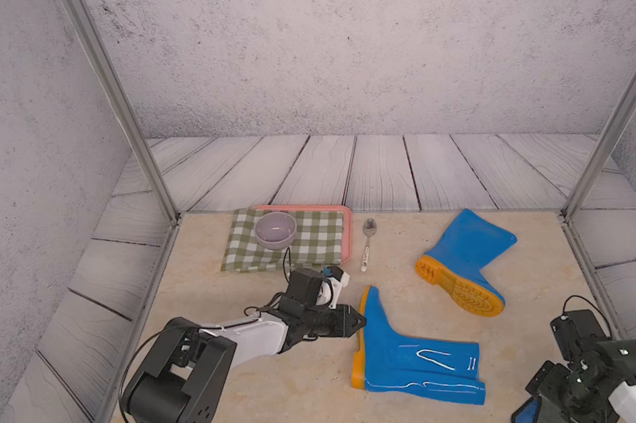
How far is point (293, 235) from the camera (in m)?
1.099
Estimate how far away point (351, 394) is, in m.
0.889
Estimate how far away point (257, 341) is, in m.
0.613
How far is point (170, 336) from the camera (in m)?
0.513
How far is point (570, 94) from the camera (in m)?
0.991
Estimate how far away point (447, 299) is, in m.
1.046
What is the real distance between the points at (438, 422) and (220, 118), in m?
0.861
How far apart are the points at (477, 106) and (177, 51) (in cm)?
69.9
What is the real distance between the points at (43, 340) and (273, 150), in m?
0.653
